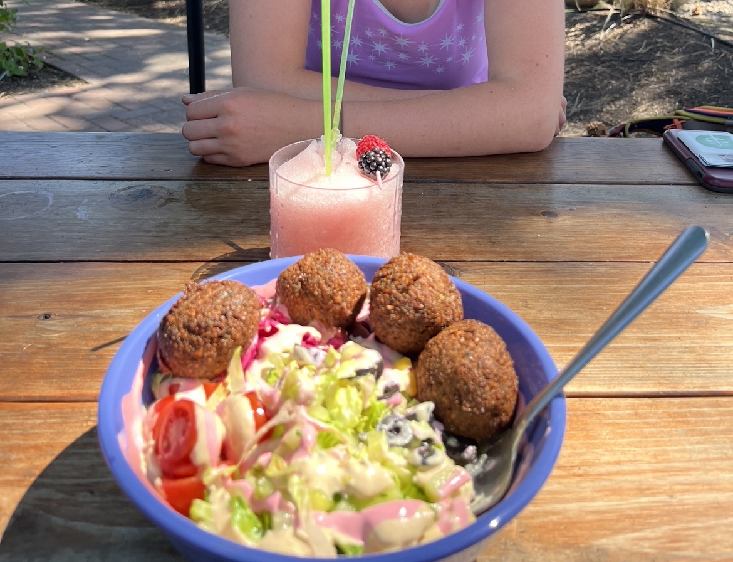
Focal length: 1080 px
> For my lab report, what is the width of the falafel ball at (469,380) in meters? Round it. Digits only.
0.05
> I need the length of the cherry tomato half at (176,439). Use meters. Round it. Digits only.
0.03
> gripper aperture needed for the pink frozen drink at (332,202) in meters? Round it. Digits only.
0.08
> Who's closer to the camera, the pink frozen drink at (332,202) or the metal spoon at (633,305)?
metal spoon
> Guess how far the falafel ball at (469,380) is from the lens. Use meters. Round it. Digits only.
0.48
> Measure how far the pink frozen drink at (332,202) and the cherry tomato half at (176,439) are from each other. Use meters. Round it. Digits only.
0.21
